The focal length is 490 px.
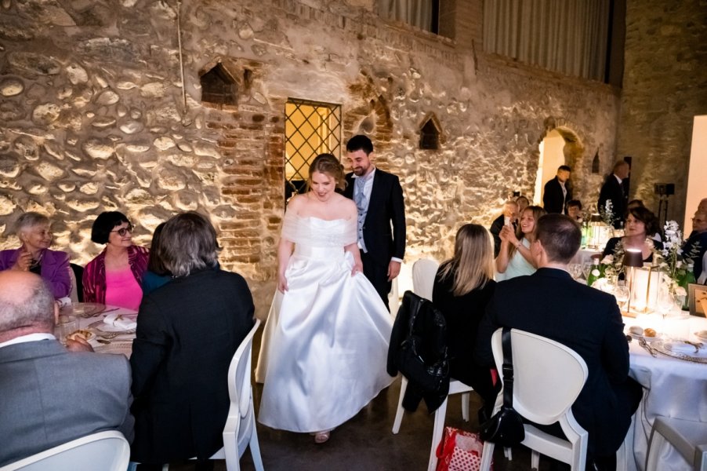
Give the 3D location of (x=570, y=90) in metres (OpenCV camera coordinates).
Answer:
(3.69, -2.46, 8.41)

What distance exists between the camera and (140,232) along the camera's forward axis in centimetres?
406

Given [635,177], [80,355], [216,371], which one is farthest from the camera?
[635,177]

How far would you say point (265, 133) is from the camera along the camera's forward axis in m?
4.65

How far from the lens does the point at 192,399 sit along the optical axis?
6.17 feet

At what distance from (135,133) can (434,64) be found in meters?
3.81

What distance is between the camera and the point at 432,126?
21.0ft

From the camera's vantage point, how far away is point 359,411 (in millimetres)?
3162

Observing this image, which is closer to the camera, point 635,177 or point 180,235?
point 180,235

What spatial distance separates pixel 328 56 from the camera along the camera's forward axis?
16.6ft

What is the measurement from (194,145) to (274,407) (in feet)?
8.01

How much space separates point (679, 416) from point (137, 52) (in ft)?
13.7

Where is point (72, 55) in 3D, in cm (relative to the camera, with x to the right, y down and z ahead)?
(-203, -130, 357)

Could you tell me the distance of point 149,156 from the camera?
4.02m

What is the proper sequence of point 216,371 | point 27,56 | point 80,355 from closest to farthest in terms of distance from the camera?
point 80,355 → point 216,371 → point 27,56

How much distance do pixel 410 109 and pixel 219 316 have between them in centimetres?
463

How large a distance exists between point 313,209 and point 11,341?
198 centimetres

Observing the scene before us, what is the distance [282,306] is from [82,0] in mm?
2706

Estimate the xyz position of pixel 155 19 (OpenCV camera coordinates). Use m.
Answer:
(-1.58, -1.72, 3.94)

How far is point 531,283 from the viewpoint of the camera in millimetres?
1971

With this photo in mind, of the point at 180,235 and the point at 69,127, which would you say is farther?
the point at 69,127

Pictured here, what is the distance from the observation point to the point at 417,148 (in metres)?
6.18

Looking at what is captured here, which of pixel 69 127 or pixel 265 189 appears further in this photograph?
pixel 265 189
